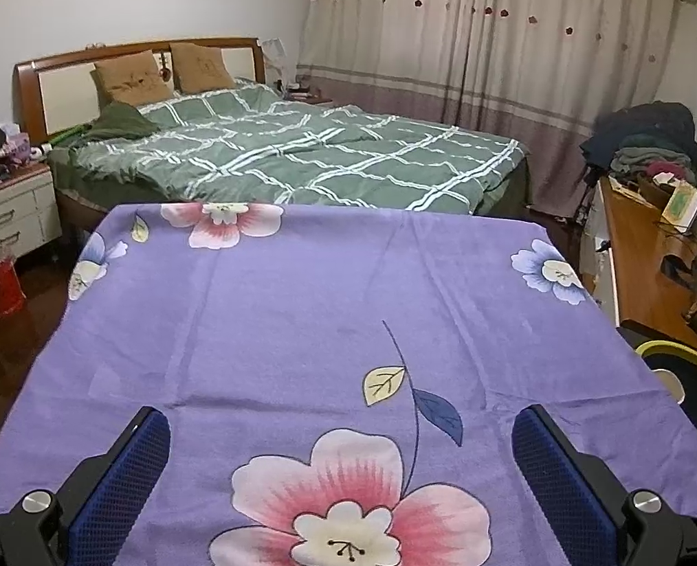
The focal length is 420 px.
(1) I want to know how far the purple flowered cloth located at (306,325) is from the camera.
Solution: 0.39 metres.
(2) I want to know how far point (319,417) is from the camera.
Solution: 0.30 metres.
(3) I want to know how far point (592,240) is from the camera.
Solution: 1.77 metres.
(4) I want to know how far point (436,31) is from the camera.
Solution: 2.81 metres.
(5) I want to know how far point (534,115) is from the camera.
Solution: 2.73 metres.
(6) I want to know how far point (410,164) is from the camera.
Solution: 1.49 metres.
